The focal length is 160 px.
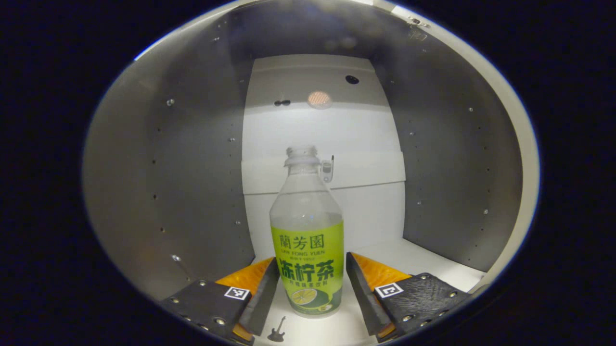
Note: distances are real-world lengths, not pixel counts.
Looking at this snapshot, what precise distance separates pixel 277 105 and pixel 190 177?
27.0 centimetres

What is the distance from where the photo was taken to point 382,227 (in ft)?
1.026

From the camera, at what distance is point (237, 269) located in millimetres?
196

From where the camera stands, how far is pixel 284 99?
322 mm

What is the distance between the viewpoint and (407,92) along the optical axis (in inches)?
9.65

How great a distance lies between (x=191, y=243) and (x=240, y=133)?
0.259m

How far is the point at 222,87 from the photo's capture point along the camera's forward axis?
18.9cm

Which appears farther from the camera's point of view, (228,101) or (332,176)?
(332,176)

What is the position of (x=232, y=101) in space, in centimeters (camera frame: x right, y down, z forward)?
(-14.6, -16.3, 23.9)

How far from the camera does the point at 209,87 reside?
15.3cm

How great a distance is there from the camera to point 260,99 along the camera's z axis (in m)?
0.319

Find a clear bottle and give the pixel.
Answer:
(308, 240)

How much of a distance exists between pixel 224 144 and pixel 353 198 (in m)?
0.276

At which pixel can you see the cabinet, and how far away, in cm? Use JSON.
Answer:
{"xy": [193, 182], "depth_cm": 13.9}

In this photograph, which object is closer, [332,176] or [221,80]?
[221,80]

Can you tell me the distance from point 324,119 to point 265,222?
0.928 feet

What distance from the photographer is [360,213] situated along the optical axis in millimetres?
311

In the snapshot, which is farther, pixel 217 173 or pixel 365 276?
pixel 217 173

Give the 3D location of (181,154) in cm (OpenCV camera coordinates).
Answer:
(-13.1, -2.5, 11.9)
